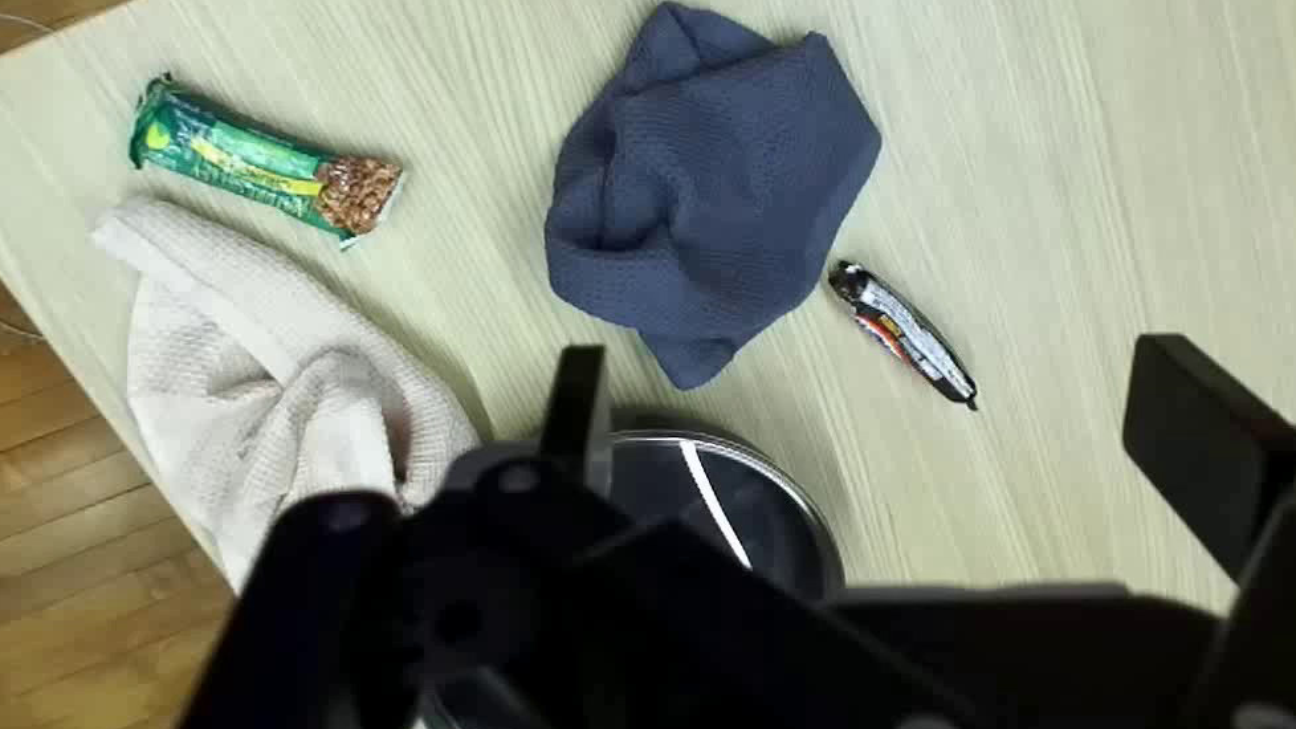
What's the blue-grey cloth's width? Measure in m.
0.178
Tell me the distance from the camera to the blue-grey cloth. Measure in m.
0.547
